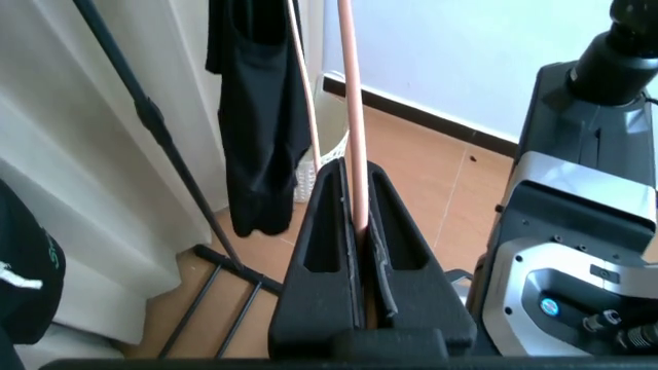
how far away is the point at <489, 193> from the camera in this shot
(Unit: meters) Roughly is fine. 1.48 m.
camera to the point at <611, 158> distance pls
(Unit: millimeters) 422 mm.
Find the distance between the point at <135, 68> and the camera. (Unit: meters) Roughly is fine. 0.77 m.
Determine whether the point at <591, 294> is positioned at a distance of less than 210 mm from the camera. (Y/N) N.
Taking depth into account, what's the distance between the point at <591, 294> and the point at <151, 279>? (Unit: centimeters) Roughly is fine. 111 cm.
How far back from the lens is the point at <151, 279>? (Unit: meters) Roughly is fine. 1.06 m.
